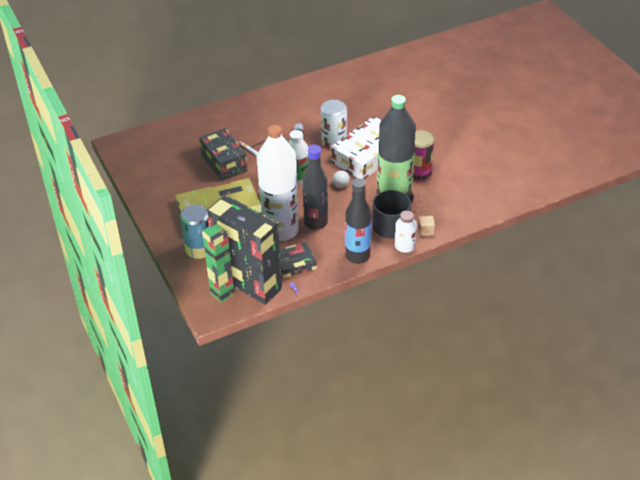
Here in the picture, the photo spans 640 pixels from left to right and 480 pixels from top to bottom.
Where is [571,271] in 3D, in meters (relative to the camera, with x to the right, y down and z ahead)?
(0.810, 0.101, 3.367)

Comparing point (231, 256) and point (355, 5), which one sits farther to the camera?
point (355, 5)

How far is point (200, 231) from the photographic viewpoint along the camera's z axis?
2.425m

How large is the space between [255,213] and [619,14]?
269.9 cm

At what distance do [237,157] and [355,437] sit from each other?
34.15 inches

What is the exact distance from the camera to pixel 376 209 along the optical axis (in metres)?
2.493

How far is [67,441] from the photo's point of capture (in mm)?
2935

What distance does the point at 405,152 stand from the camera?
247.1cm

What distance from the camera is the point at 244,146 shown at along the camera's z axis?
109.07 inches

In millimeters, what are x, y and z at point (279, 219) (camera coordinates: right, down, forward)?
(-96, -49, 2477)

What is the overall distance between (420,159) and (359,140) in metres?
0.185

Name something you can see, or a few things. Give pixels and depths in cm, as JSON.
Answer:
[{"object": "bottle", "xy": [315, 191], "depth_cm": 246.5}]

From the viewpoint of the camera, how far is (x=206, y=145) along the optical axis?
268.8 centimetres

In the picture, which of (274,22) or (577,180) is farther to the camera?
(274,22)

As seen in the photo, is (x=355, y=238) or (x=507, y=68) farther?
(x=507, y=68)

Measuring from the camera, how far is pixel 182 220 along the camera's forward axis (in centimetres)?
241.4

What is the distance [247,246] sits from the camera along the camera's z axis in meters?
2.282

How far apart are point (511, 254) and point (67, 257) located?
4.661ft
